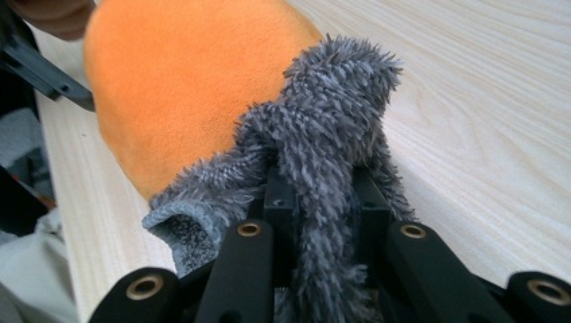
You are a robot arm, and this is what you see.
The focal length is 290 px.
<question>Now determine: the surface at x=54, y=256 or the plush at x=182, y=81, which is farther from the camera? Reply in plain English.</question>
<answer>The surface at x=54, y=256 is deeper.</answer>
<question>depth of the surface at x=37, y=78
Reply in plain English.</question>
<answer>Close to 5.1 in.</answer>
<question>Between the surface at x=392, y=46 and the surface at x=124, y=155, which is further from where the shot was taken? Reply in plain English.</question>
<answer>the surface at x=392, y=46</answer>
<question>Estimate the camera's range to the surface at x=426, y=102. Reply in plain English.</question>
<answer>Roughly 7.7 in from the viewpoint.</answer>
